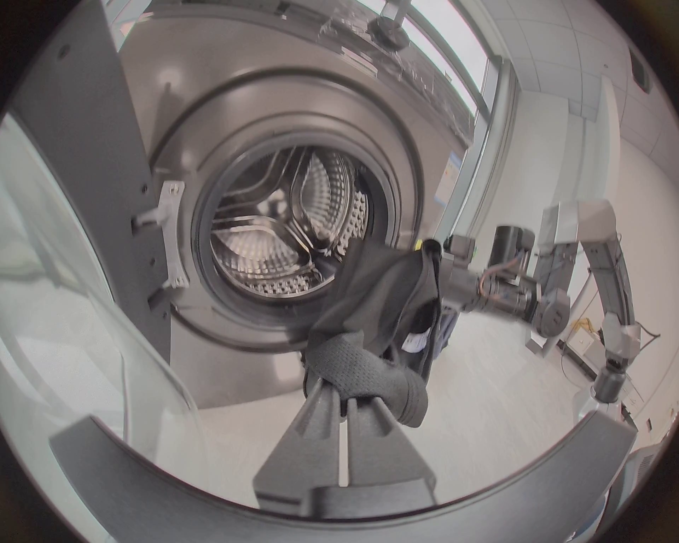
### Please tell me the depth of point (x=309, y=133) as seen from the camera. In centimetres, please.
17.9 cm.

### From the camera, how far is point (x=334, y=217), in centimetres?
61.6 cm.

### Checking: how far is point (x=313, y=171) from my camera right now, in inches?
19.4 in.

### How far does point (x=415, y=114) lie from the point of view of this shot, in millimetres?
217 mm.

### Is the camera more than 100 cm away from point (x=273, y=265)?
No.

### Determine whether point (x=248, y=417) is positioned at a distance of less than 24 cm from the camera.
No.

